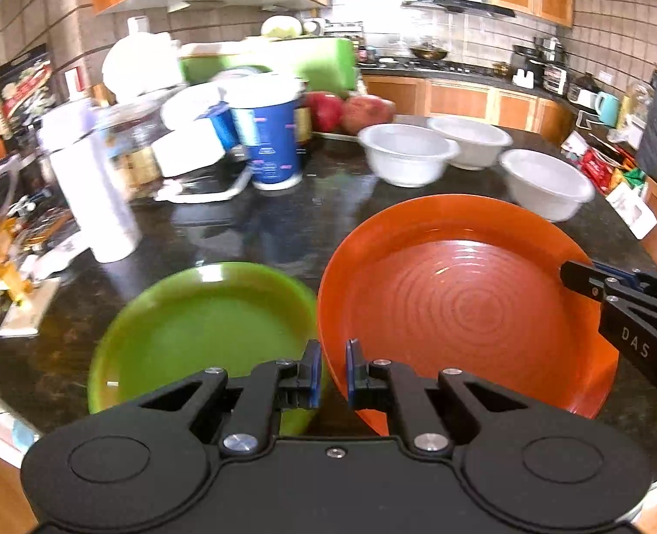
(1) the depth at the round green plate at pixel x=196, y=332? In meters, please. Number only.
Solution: 0.261
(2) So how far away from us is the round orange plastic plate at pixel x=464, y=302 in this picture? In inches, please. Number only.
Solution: 7.8
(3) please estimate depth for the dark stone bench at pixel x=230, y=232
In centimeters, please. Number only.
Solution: 37.6
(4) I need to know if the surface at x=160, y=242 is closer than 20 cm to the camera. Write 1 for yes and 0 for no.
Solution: 0
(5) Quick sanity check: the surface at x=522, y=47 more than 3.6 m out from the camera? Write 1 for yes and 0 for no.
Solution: 0
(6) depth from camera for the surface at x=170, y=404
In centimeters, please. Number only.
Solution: 7.8
